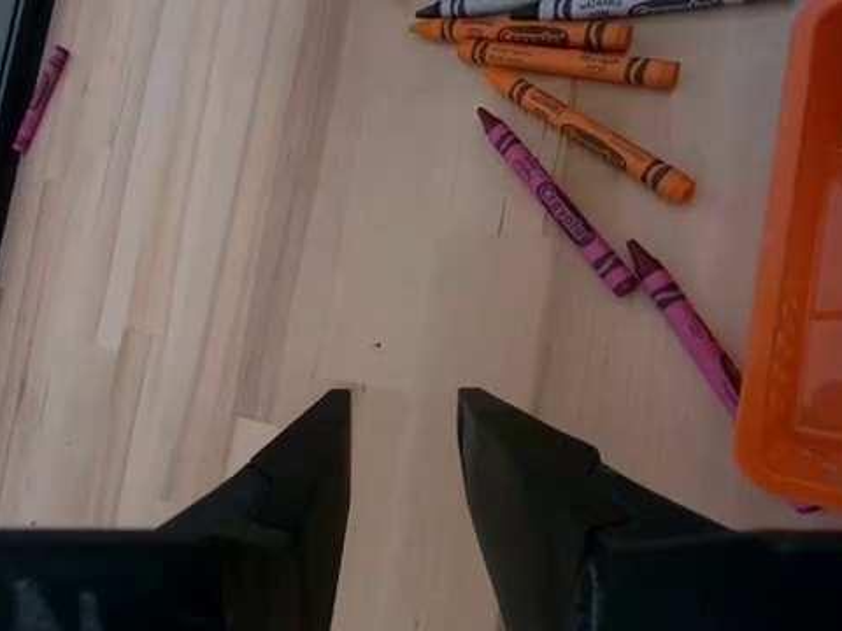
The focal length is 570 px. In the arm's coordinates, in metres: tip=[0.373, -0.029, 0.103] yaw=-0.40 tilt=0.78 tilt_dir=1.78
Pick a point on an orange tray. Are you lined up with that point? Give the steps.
Orange tray: pixel (828, 419)
Going straight down, the gripper lands at: (543, 444)
Error right in the picture ≈ 0.080 m
Error up in the picture ≈ 0.004 m
Picture right, in the arm's axes = (cos(yaw), sin(yaw)) = (cos(-0.40), sin(-0.40)) = (0.921, -0.389)
Picture up, in the arm's axes = (-sin(yaw), cos(yaw)) = (0.389, 0.921)
Move = error right × picture right + error up × picture up = 0.080 × (0.921, -0.389) + 0.004 × (0.389, 0.921) = (0.075, -0.027) m
New position = tip + move = (0.373, -0.029) + (0.075, -0.027) = (0.448, -0.056) m
Length of the move = √(0.075² + (-0.027)²) = 0.080 m
Lined up (within 0.02 m)? 0.080 ≥ 0.02, so no
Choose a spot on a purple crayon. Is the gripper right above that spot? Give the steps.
Purple crayon: pixel (599, 255)
Going straight down, the gripper lands at: (543, 444)
Error right in the picture ≈ 0.026 m
Error up in the picture ≈ 0.062 m
Picture right, in the arm's axes = (cos(yaw), sin(yaw)) = (cos(-0.40), sin(-0.40)) = (0.921, -0.389)
Picture up, in the arm's axes = (-sin(yaw), cos(yaw)) = (0.389, 0.921)
Move = error right × picture right + error up × picture up = 0.026 × (0.921, -0.389) + 0.062 × (0.389, 0.921) = (0.048, 0.047) m
New position = tip + move = (0.373, -0.029) + (0.048, 0.047) = (0.421, 0.018) m
Length of the move = √(0.048² + 0.047²) = 0.067 m
Lined up (within 0.02 m)? 0.067 ≥ 0.02, so no
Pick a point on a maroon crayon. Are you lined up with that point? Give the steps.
Maroon crayon: pixel (57, 62)
Going straight down, the gripper lands at: (543, 444)
Error right in the picture ≈ -0.308 m
Error up in the picture ≈ 0.271 m
Picture right, in the arm's axes = (cos(yaw), sin(yaw)) = (cos(-0.40), sin(-0.40)) = (0.921, -0.389)
Picture up, in the arm's axes = (-sin(yaw), cos(yaw)) = (0.389, 0.921)
Move = error right × picture right + error up × picture up = -0.308 × (0.921, -0.389) + 0.271 × (0.389, 0.921) = (-0.178, 0.369) m
New position = tip + move = (0.373, -0.029) + (-0.178, 0.369) = (0.195, 0.340) m
Length of the move = √((-0.178)² + 0.369²) = 0.410 m
Lined up (within 0.02 m)? 0.410 ≥ 0.02, so no
